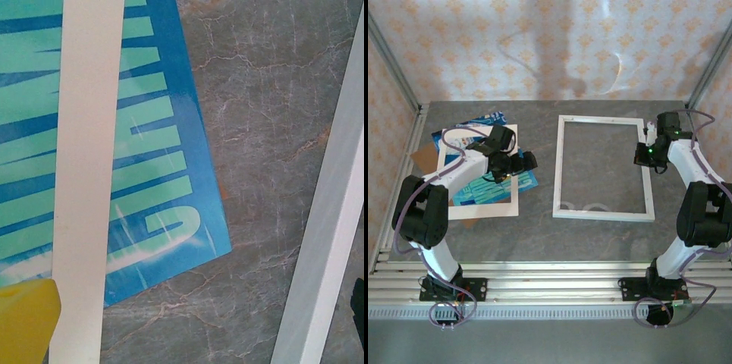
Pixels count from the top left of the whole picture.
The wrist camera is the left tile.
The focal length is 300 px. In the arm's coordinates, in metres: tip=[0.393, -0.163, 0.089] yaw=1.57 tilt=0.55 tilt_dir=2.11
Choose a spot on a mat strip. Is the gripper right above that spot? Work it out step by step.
Mat strip: at (83, 189)
Where the gripper would land: (142, 227)
Error right in the image ≈ -0.027 m
Error up in the image ≈ 0.023 m
Image right, in the arm's axes = (cos(yaw), sin(yaw)) = (cos(1.57), sin(1.57)) = (0.001, 1.000)
Image up, in the arm's axes = (-sin(yaw), cos(yaw)) = (-1.000, 0.001)
Move = error right × image right + error up × image up = -0.027 × (0.001, 1.000) + 0.023 × (-1.000, 0.001) = (-0.023, -0.027) m
Target = tip + move = (0.393, -0.163) + (-0.023, -0.027) = (0.370, -0.190) m
Distance to move = √((-0.023)² + (-0.027)²) = 0.035 m
Lined up (within 0.02 m)? 0.035 ≥ 0.02, so no
